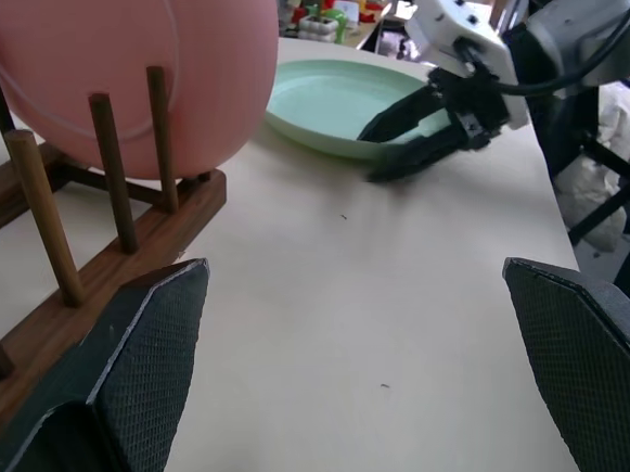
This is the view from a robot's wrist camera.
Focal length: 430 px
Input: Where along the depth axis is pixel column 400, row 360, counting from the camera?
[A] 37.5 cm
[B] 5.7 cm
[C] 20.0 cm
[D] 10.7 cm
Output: C
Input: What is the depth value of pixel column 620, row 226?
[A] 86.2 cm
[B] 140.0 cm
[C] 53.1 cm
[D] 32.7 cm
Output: A
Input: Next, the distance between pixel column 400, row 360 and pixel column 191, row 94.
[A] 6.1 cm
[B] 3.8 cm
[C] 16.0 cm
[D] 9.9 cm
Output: C
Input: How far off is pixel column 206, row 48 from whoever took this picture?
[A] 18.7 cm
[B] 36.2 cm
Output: A
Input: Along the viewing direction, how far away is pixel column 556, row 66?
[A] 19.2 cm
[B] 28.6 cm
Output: B
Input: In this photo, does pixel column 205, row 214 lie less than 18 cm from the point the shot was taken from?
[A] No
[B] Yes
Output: A
